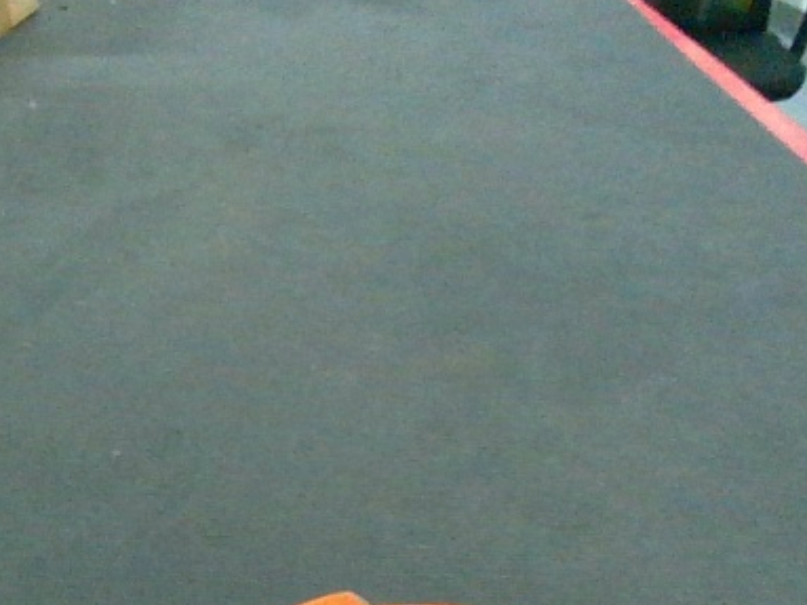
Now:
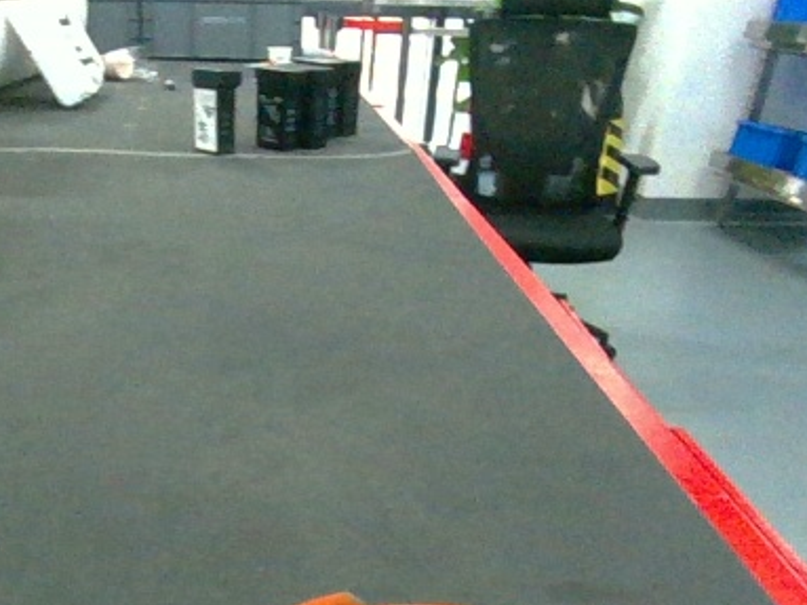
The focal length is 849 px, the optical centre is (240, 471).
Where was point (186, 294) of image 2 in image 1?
[354, 198]
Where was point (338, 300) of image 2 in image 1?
[565, 203]
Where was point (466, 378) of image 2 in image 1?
[803, 339]
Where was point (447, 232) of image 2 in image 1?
[682, 90]
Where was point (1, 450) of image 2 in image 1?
[150, 488]
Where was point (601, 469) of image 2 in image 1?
out of view
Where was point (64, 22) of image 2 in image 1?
out of view
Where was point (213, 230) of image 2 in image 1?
[366, 97]
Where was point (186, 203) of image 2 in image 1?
[320, 57]
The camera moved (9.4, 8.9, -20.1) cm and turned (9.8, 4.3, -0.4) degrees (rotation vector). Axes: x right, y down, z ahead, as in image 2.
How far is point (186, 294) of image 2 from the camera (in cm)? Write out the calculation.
Same point in image 1: (354, 198)
Lens distortion: small
Without the rotation = (354, 198) rotated by (-9.8, -4.3, 0.4) degrees = (288, 353)
Disparity in x = 288 - 186 = 102 px
Pixels from centre = 288 - 240 = 48 px
Depth = (focal length * move right - pixels from centre * move ahead) / disparity = (849 * 9.4 - 48 * (-20.1)) / 102 = (7980.6 - (-964.8)) / 102 = 8945.4 / 102 = 87.7 cm
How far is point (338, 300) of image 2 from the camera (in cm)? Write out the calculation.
Same point in image 1: (565, 203)
Lens distortion: small
Without the rotation = (565, 203) rotated by (-9.8, -4.3, 0.4) degrees = (485, 362)
Disparity in x = 485 - 338 = 147 px
Pixels from centre = 485 - 240 = 245 px
Depth = (focal length * move right - pixels from centre * move ahead) / disparity = (849 * 9.4 - 245 * (-20.1)) / 147 = (7980.6 - (-4924.5)) / 147 = 12905.1 / 147 = 87.8 cm
